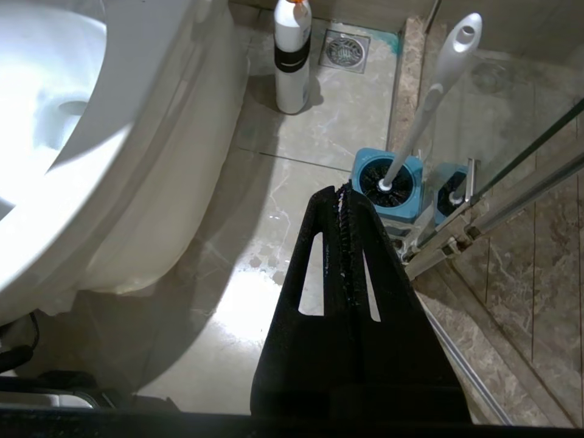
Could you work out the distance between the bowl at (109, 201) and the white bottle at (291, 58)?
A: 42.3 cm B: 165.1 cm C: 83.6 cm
A

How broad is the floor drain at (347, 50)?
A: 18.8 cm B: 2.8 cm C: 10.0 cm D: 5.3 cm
C

